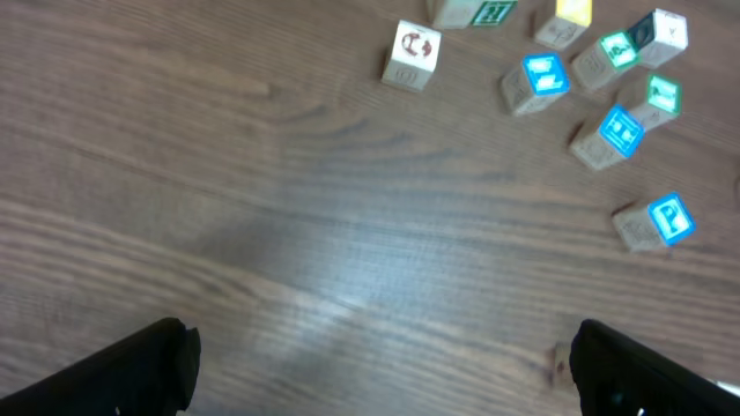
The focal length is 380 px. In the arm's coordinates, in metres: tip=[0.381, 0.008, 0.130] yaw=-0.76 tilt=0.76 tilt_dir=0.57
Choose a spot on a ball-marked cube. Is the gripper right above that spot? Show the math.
Ball-marked cube: pixel (656, 224)
Where the gripper would land: (318, 326)
Offset right in the picture ≈ 0.227 m
Offset up in the picture ≈ 0.068 m
Picture right, in the arm's axes = (cos(yaw), sin(yaw)) = (cos(-0.76), sin(-0.76)) = (0.725, -0.689)
Picture up, in the arm's axes = (-sin(yaw), cos(yaw)) = (0.689, 0.725)
Move = offset right × picture right + offset up × picture up = 0.227 × (0.725, -0.689) + 0.068 × (0.689, 0.725) = (0.211, -0.107) m
Target = tip + move = (0.381, 0.008) + (0.211, -0.107) = (0.592, -0.099) m
Length of the move = √(0.211² + (-0.107)²) = 0.237 m
Lined up (within 0.02 m)? 0.237 ≥ 0.02, so no
